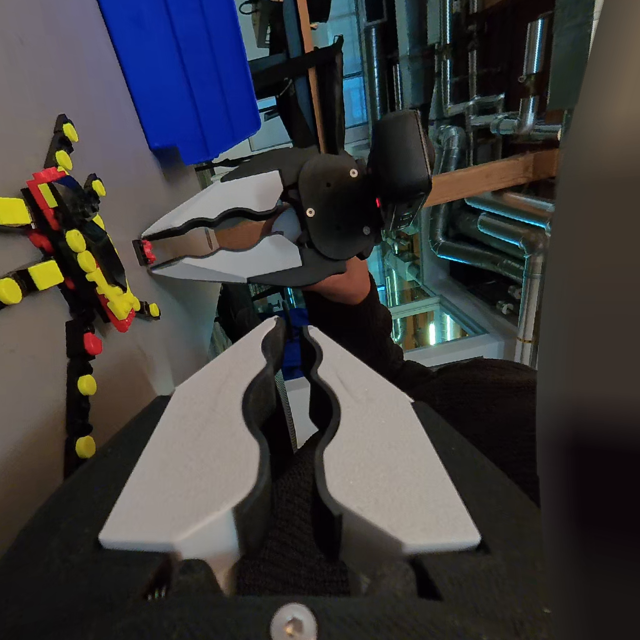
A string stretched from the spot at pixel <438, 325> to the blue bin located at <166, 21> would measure four hundred fifty-two centimetres.
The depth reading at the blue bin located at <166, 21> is thirty-three centimetres.
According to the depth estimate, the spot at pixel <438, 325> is four hundred fifty-nine centimetres from the camera.
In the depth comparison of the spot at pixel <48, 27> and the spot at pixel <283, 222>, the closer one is the spot at pixel <48, 27>.
